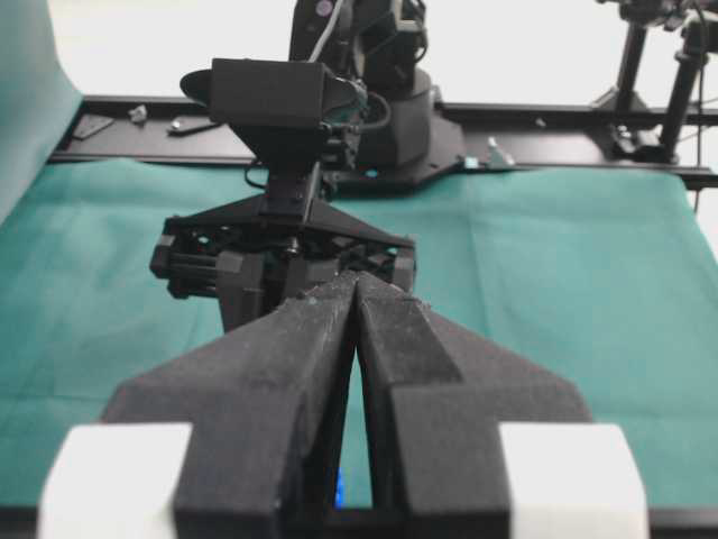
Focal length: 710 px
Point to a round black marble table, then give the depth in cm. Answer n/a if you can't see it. n/a
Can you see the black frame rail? Yep
